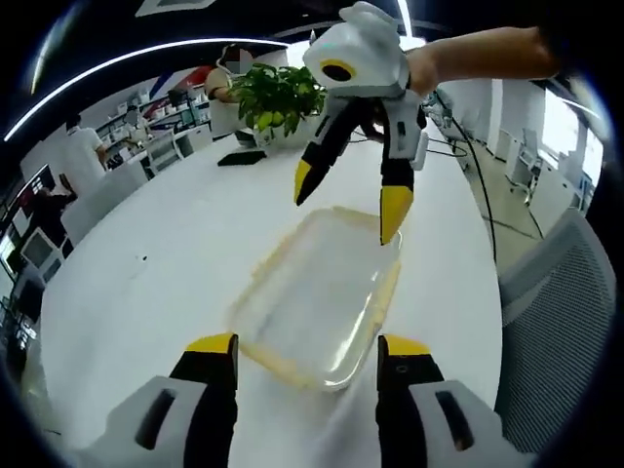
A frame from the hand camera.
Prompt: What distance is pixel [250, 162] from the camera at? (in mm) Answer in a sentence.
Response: The distance from the camera to pixel [250, 162] comes out to 589 millimeters.

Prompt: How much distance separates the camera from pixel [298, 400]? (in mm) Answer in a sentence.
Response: The distance from the camera to pixel [298, 400] comes out to 147 millimeters.

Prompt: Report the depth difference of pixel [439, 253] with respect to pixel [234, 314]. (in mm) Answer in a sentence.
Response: Seen from the camera, pixel [439, 253] lies further off than pixel [234, 314] by about 36 millimeters.

